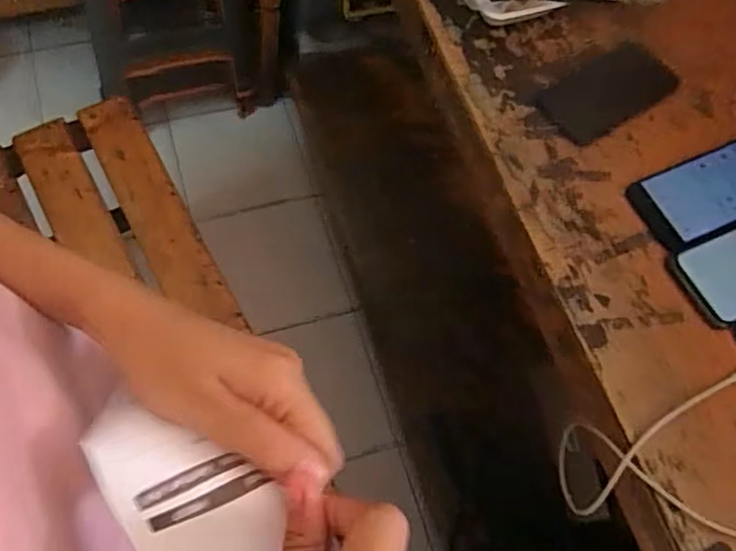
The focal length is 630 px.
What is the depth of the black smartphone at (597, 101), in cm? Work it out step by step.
Edges: (551, 126), (658, 58)
Physical size across the line of sight ~ 13.4 cm
Size in the image = sqrt((658 - 551)**2 + (126 - 58)**2) = 127 px
Depth = focal length * physical size / size in the image = 630 * 13.4 / 127 = 66.5 cm
